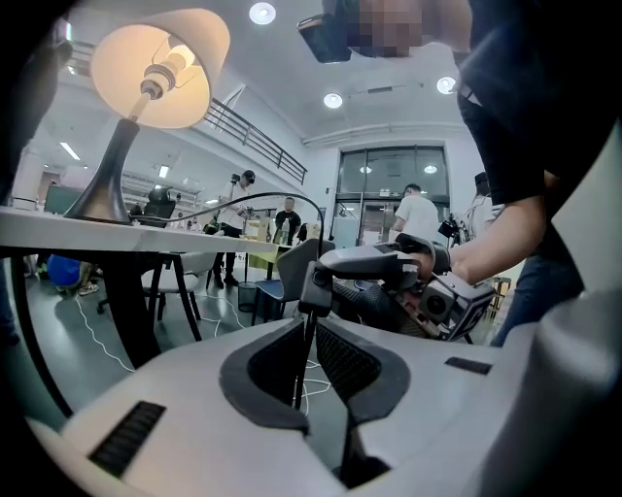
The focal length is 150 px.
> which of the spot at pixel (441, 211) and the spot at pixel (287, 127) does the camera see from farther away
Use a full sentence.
Of the two, the spot at pixel (441, 211) and the spot at pixel (287, 127), the farther is the spot at pixel (287, 127).
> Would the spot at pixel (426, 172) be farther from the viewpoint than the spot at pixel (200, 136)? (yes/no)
yes
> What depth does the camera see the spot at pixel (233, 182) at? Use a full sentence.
The camera is separated from the spot at pixel (233, 182) by 1.82 metres.
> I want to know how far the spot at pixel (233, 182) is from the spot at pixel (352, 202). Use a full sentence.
The spot at pixel (233, 182) and the spot at pixel (352, 202) are 3.63 metres apart.
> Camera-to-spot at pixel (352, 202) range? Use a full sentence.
Seen from the camera, the spot at pixel (352, 202) lies at a depth of 4.49 metres.
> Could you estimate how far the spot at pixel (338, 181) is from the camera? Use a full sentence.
Seen from the camera, the spot at pixel (338, 181) lies at a depth of 4.70 metres.
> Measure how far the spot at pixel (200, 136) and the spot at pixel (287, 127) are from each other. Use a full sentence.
The Euclidean distance from the spot at pixel (200, 136) to the spot at pixel (287, 127) measures 3.05 metres.
